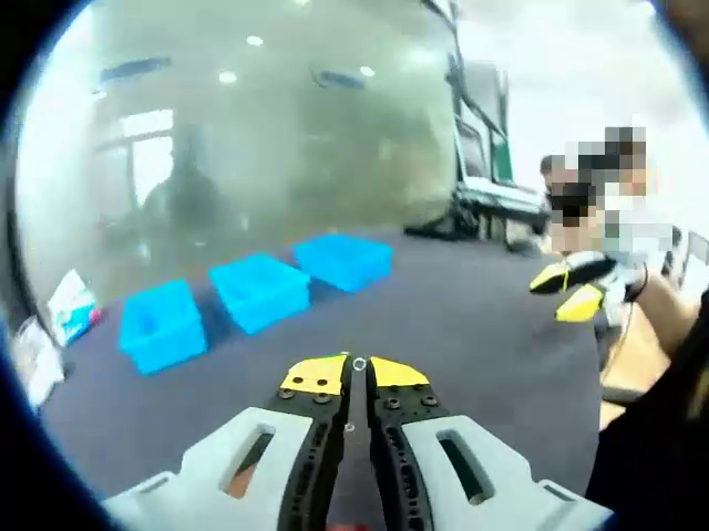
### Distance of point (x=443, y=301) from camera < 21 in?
yes

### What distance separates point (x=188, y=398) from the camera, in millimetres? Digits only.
159

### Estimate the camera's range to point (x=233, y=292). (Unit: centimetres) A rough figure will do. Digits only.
29

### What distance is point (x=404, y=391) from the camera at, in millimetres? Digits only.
74

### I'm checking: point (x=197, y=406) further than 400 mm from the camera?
no

